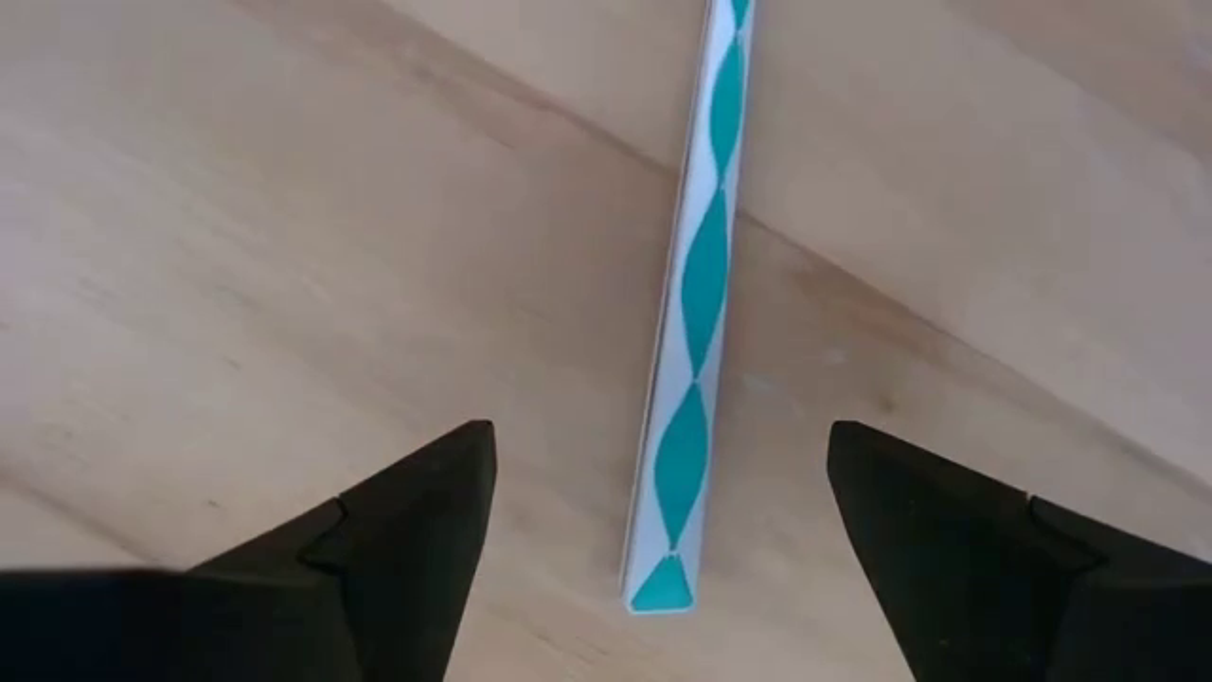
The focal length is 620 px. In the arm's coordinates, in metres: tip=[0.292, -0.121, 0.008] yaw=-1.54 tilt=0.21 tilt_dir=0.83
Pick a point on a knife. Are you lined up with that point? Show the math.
Knife: at (690, 332)
Spot straight below the gripper: (669, 441)
Gap right in the image: about 0.004 m
Gap up in the image: about 0.021 m
Image right, in the arm's axes = (cos(yaw), sin(yaw)) = (cos(-1.54), sin(-1.54)) = (0.031, -1.000)
Image up, in the arm's axes = (-sin(yaw), cos(yaw)) = (1.000, 0.031)
Move = gap right * image right + gap up * image up = 0.004 * (0.031, -1.000) + 0.021 * (1.000, 0.031) = (0.021, -0.003) m
New position = tip + move = (0.292, -0.121) + (0.021, -0.003) = (0.313, -0.124) m
Distance to move = sqrt(0.021^2 + (-0.003)^2) = 0.021 m
Lined up (within 0.02 m)? 0.021 >= 0.02, so no
